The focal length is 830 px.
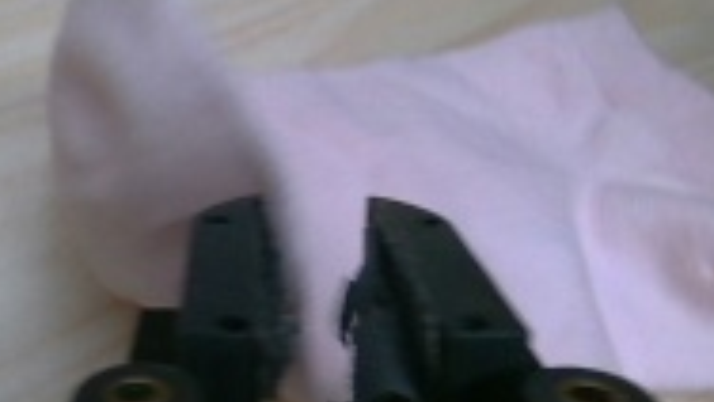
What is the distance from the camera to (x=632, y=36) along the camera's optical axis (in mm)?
217

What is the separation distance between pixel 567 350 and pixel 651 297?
2.8 centimetres

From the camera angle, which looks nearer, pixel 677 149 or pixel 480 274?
pixel 480 274

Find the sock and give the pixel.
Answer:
(465,153)

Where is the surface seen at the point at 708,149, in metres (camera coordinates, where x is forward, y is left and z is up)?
(0.203, -0.080, 0.012)

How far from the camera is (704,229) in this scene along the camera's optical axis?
0.18m

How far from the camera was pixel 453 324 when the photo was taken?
0.256 ft

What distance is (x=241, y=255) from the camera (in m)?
0.09

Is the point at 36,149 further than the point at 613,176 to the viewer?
No

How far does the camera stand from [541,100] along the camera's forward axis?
19.2 centimetres

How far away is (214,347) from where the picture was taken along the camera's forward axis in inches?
2.93

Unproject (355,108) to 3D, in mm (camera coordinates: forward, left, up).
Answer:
(171, 1, 19)

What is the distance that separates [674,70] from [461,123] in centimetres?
7.0

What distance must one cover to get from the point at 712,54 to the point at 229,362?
0.628ft

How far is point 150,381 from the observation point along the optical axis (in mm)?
70

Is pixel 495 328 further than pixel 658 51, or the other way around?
pixel 658 51

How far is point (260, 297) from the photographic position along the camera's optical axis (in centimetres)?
8.2

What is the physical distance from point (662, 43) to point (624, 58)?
1.8 cm
